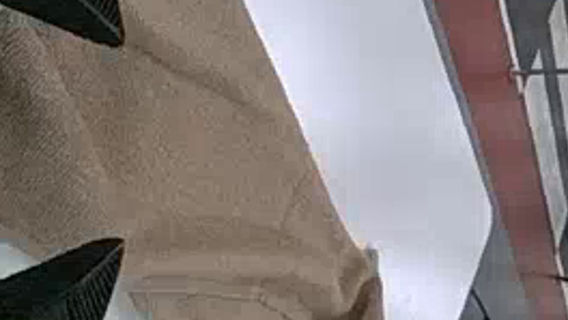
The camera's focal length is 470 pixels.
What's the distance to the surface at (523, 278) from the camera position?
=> The surface at (523, 278) sits 390.8 centimeters from the camera.
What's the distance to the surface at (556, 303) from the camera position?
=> The surface at (556, 303) sits 486.6 centimeters from the camera.
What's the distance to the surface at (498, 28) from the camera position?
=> The surface at (498, 28) sits 303.6 centimeters from the camera.
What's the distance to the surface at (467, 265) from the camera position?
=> The surface at (467, 265) sits 72.9 centimeters from the camera.
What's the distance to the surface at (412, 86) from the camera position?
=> The surface at (412, 86) sits 54.4 centimeters from the camera.
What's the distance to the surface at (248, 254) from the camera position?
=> The surface at (248, 254) sits 36.2 centimeters from the camera.
